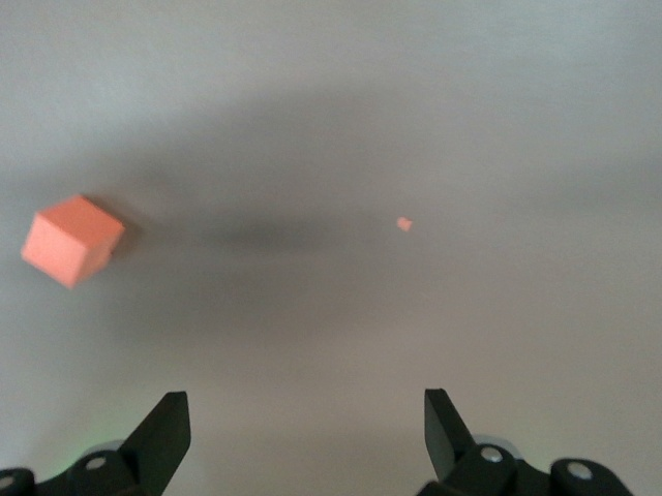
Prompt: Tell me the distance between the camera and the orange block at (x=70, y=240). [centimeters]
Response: 38.5

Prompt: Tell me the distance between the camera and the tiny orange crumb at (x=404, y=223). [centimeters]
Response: 39.8

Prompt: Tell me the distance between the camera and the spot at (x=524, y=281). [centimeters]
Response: 40.4

